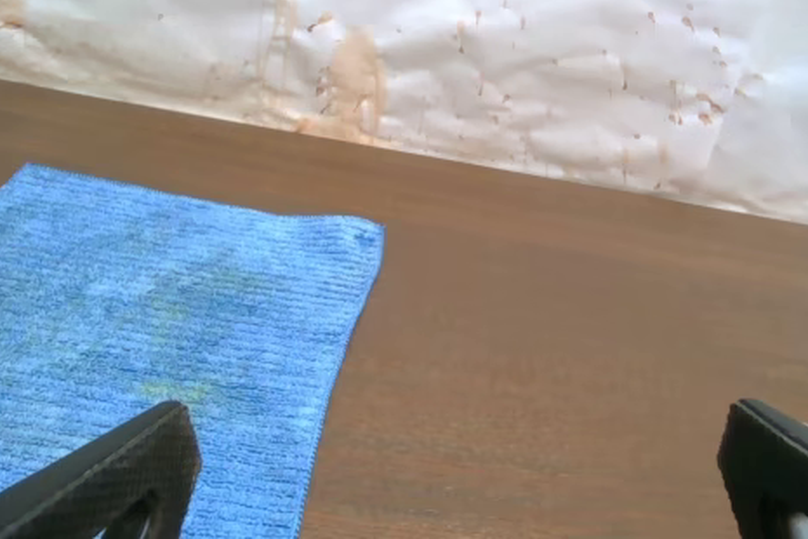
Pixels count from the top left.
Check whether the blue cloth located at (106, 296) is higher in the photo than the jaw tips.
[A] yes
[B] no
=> [A]
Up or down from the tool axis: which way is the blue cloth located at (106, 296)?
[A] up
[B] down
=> [B]
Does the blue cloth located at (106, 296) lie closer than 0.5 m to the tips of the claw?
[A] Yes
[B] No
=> [A]
